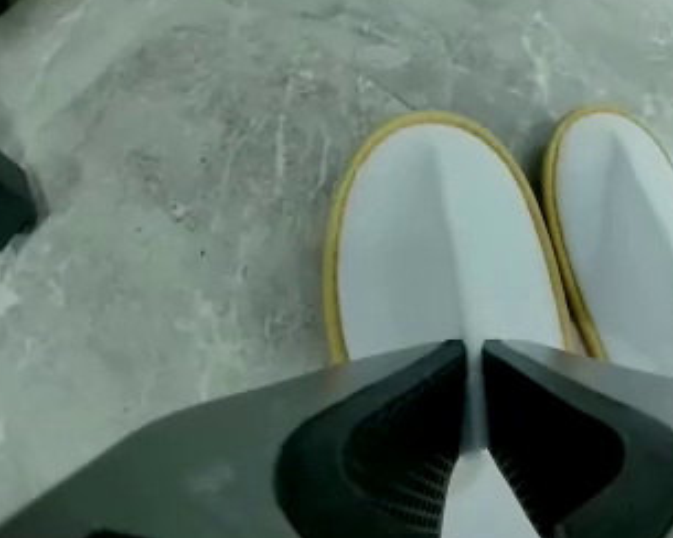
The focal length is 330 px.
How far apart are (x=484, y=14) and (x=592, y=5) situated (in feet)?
0.430

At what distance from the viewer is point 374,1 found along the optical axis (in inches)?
7.96

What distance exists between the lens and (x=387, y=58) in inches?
7.27

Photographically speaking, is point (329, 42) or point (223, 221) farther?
point (329, 42)

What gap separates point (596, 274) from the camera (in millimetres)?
127

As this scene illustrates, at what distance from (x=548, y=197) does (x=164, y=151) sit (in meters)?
0.210

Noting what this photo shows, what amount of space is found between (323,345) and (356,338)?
1.4cm

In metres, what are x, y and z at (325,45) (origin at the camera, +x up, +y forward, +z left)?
(0.144, 0.194, 0.017)

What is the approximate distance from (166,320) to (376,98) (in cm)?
15.8

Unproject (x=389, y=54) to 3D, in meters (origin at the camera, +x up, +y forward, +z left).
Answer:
(0.137, 0.185, -0.026)

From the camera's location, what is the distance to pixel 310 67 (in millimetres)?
190

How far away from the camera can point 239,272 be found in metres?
0.163

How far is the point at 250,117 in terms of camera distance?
18.5 cm

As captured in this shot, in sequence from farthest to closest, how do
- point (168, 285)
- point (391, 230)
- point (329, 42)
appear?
point (329, 42), point (168, 285), point (391, 230)

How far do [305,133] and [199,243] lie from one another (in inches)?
3.06

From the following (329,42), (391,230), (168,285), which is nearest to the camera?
(391,230)

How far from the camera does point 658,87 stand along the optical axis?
14.9 centimetres

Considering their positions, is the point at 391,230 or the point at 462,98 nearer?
the point at 391,230

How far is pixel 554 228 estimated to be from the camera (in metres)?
0.131

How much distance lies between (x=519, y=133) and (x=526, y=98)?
3.2 cm

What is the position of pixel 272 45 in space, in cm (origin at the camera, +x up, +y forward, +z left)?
(14.4, 20.0, 5.3)

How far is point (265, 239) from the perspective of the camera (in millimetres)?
165

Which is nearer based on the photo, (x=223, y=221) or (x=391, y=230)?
(x=391, y=230)
